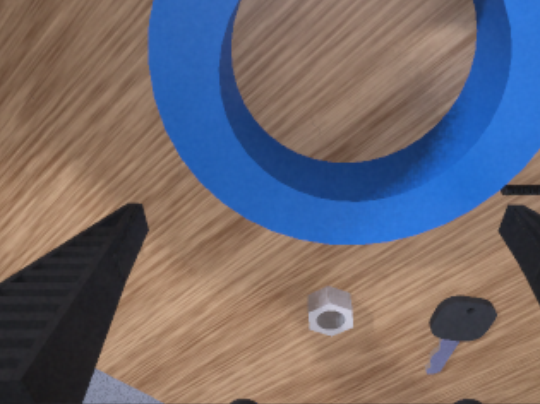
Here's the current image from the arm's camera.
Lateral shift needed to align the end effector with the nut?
Right 0.8 centimeters

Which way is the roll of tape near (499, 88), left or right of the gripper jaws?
Right

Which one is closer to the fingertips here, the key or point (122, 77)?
Point (122, 77)

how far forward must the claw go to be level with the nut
2.6 centimeters

